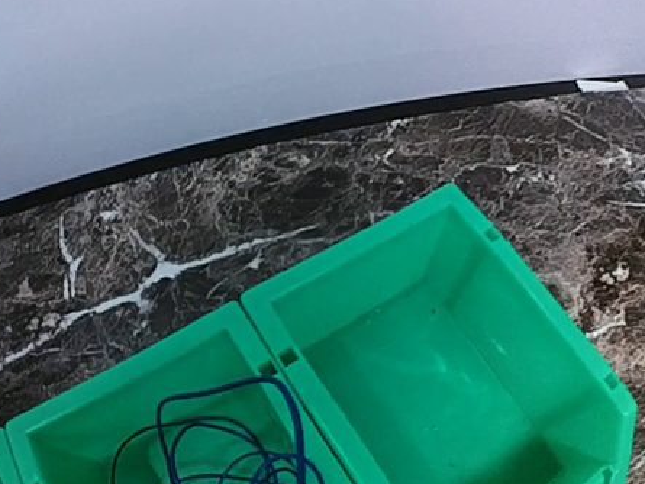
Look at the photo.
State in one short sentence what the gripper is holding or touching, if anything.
No gripper is visible in the photo, so nothing can be seen being held or touched.
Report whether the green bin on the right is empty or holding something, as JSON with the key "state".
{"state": "empty"}
Please give distance of the spot located at column 550, row 312 from the dark marble table located at column 131, row 254. Measure in centimeters. A rough figure will do. Reply in plain English.
The distance from the spot located at column 550, row 312 to the dark marble table located at column 131, row 254 is 25 cm.
What is the depth value of the dark marble table located at column 131, row 254 in centimeters? A rough figure will do. Reply in plain English.
The dark marble table located at column 131, row 254 lies at roughly 31 cm from the camera.
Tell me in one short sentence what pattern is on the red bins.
The bins are green rather than red, and they are plain with no pattern.
